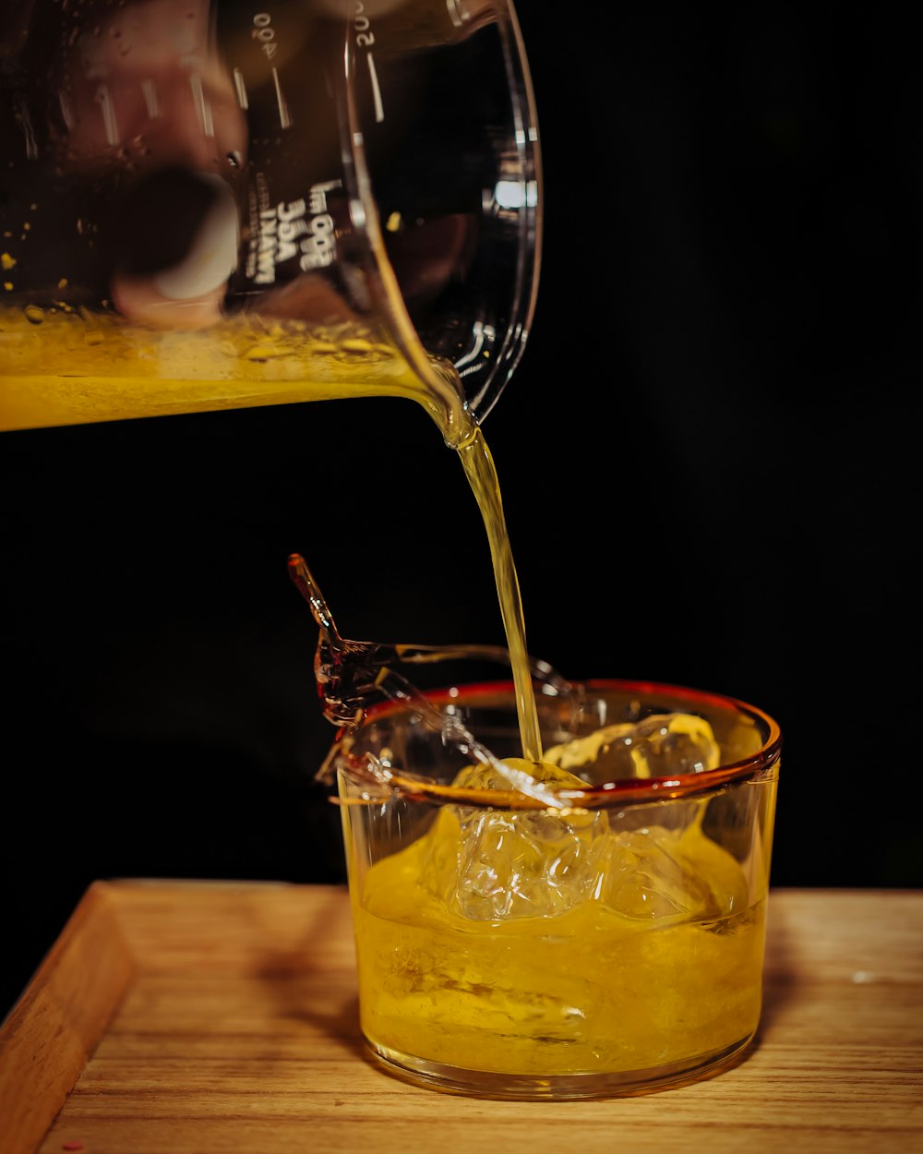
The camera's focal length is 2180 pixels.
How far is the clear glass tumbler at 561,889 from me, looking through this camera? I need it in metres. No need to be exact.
The depth is 0.43m.
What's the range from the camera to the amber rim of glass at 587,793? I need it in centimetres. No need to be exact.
Close to 41cm.
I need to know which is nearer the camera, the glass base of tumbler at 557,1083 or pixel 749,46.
The glass base of tumbler at 557,1083, it seems.
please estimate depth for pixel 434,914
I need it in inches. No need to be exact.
It's 17in away.
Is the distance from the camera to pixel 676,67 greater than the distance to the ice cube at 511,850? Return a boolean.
True
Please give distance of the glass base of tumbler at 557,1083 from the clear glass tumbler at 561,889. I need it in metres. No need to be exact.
The distance is about 0.04m.
